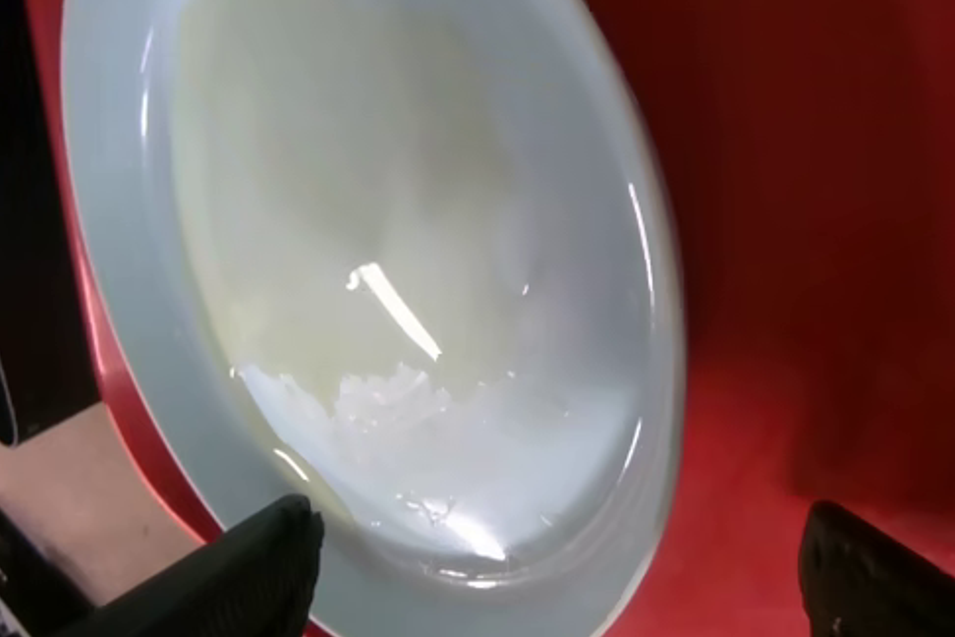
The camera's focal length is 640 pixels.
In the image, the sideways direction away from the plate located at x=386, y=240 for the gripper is right.
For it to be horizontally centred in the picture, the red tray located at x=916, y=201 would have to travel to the left.
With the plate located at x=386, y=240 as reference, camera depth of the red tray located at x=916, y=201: closer.
